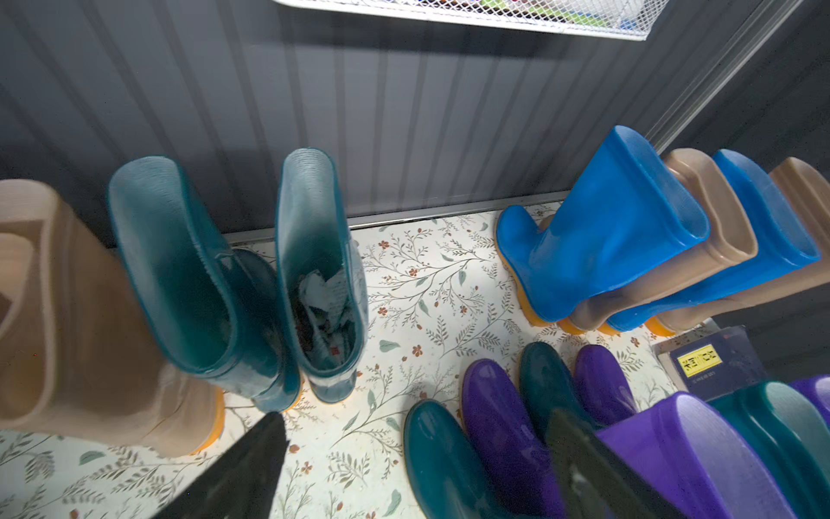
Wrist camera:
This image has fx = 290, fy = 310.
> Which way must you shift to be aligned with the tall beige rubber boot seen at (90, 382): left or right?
left
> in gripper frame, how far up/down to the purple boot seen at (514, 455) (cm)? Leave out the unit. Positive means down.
24.7
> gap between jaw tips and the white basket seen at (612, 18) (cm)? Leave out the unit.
39.9
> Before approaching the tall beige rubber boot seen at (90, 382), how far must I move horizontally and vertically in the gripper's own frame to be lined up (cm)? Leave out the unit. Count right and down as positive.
(-17.9, 4.2)
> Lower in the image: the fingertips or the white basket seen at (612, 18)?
the fingertips
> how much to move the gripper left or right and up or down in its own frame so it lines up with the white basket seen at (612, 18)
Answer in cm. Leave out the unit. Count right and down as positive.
(20.2, -15.9)
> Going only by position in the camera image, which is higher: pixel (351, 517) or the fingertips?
the fingertips
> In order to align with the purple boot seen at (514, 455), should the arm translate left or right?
right
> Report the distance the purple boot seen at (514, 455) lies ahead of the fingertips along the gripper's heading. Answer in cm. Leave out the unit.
13.7
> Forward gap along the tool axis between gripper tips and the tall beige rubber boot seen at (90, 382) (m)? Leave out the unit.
0.052
